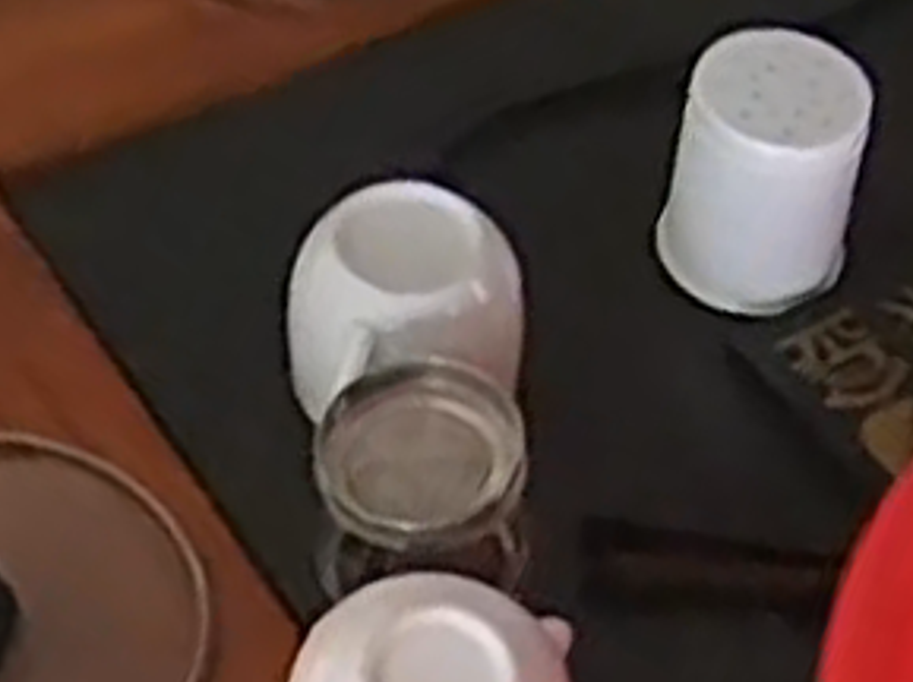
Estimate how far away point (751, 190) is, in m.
0.690
